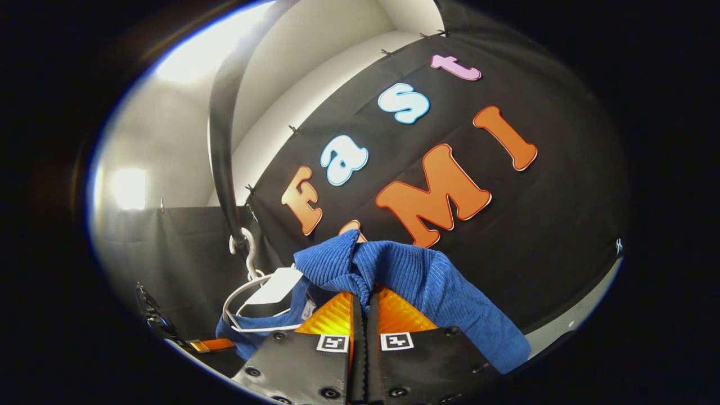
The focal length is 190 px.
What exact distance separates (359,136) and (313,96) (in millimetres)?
656

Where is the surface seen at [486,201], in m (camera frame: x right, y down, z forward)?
(0.467, -0.022, 0.560)

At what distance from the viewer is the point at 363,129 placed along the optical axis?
0.811 meters

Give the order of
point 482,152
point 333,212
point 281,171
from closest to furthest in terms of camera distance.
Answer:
point 482,152
point 333,212
point 281,171

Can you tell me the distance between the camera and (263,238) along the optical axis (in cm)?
106.4

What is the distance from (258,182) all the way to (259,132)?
535 millimetres

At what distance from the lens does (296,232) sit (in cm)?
94.8

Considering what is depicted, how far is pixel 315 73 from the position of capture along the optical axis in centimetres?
108.3

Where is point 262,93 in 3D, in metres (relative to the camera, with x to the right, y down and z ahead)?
(-0.883, -1.136, 1.101)

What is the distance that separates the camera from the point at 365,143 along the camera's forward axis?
801mm

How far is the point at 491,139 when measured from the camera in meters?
0.546

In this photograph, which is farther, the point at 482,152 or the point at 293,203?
the point at 293,203

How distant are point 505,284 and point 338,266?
31.13 inches

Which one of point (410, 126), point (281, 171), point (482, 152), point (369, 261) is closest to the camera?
point (369, 261)

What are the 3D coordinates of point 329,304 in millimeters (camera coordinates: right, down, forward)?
(-22, 75, 104)

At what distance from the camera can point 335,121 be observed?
891 mm

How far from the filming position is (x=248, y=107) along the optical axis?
111.4 centimetres

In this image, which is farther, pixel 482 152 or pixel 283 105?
pixel 283 105

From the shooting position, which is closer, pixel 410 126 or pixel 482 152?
pixel 482 152

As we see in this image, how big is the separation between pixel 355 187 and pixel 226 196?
683mm

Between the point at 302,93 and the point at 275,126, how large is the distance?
1.218ft

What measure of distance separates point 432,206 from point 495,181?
0.284m

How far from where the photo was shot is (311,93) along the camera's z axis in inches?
41.42
